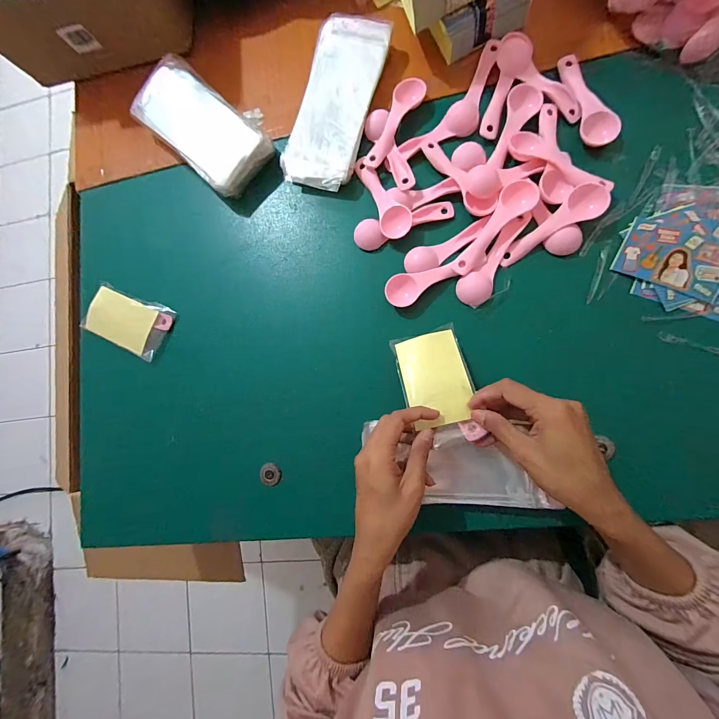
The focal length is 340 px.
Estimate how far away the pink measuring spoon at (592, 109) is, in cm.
35.5
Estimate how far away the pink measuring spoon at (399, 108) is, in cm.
39.1
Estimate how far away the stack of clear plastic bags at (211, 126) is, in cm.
42.5
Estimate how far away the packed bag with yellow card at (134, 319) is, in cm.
43.0
